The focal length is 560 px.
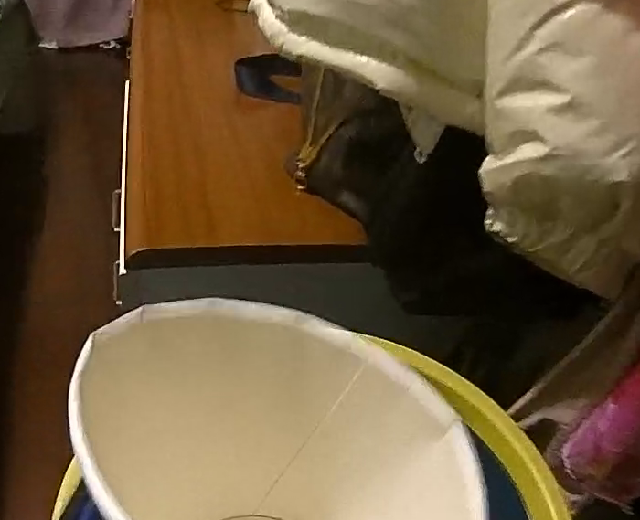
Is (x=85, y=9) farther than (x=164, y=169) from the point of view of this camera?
Yes

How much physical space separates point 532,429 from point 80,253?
138.7 centimetres

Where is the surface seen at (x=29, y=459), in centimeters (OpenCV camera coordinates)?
(-57.0, 38.3, 95.0)

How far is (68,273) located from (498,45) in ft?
4.524

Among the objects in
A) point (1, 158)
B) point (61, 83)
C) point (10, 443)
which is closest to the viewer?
point (10, 443)

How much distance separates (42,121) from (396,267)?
203.2cm

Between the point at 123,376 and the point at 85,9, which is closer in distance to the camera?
the point at 123,376

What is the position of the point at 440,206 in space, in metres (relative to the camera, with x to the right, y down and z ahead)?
(0.076, -0.035, 0.352)

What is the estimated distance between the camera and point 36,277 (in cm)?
133.4

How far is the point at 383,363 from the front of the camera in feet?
0.346

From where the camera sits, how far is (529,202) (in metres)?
0.225

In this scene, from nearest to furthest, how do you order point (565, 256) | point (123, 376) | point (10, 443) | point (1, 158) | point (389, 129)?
point (123, 376) → point (565, 256) → point (389, 129) → point (10, 443) → point (1, 158)

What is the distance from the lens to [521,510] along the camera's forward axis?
25.2 cm

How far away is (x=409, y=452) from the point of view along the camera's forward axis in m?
0.101

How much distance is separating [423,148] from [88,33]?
261.2 cm

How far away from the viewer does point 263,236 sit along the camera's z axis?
22.22 inches

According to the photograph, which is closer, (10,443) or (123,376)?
(123,376)

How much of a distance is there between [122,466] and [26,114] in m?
2.305

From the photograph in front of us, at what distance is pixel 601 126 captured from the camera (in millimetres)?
189

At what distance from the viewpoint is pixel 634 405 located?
0.216 meters

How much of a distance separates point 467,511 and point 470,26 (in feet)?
0.683

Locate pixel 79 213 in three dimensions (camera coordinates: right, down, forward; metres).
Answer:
(-0.712, -0.155, 1.572)

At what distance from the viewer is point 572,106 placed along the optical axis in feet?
0.631
